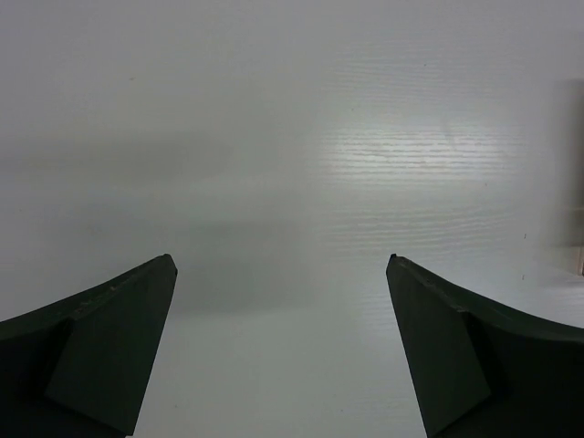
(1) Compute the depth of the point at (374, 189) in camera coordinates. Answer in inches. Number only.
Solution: 10.7
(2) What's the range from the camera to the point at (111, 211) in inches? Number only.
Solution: 10.4
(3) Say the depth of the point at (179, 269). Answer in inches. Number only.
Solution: 10.7
